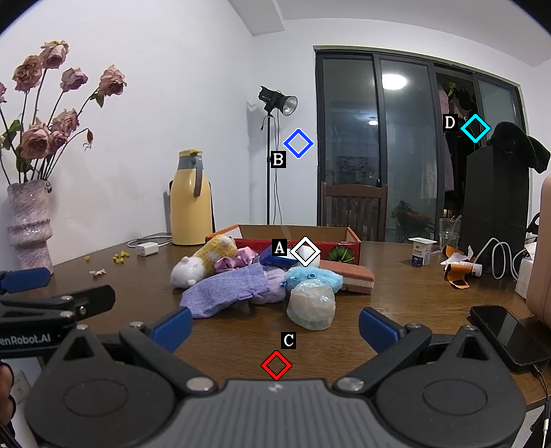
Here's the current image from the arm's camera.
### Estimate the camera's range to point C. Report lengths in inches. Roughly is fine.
9 in.

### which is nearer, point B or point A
Point A.

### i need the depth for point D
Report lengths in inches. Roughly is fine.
81 in.

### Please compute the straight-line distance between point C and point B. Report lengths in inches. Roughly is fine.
84 in.

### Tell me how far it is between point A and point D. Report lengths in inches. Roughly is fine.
124 in.

